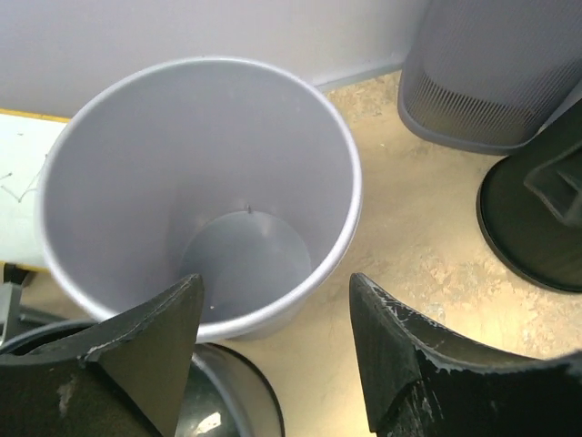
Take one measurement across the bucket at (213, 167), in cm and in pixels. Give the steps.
Real size ≈ 23.9 cm
Edge pixels: (45, 162), (355, 229)
Apparent size = √((355 - 45)² + (229 - 162)²) = 317 px
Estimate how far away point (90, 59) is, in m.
0.479
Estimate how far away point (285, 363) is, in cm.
46.5
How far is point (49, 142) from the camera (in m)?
0.457
